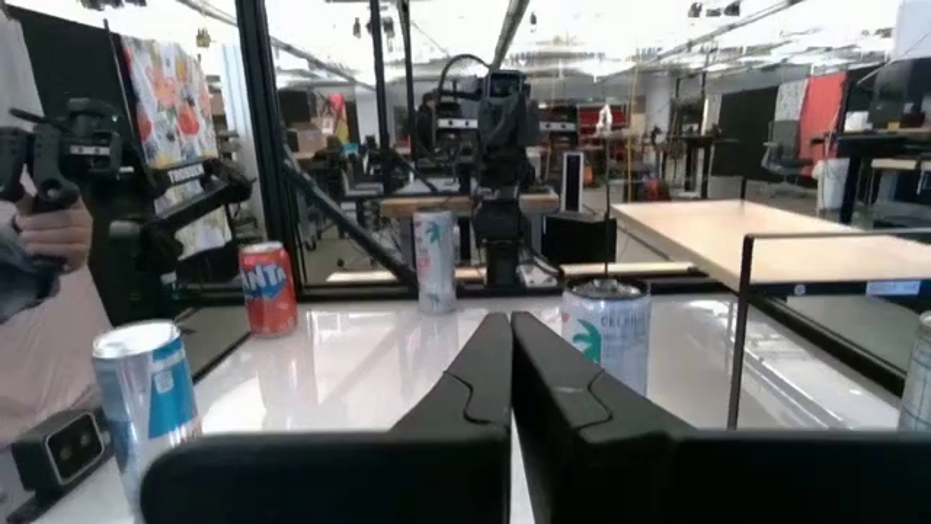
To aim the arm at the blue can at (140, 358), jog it 208 millimeters left and 100 millimeters down.
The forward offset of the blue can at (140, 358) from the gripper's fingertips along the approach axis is 149 millimeters.
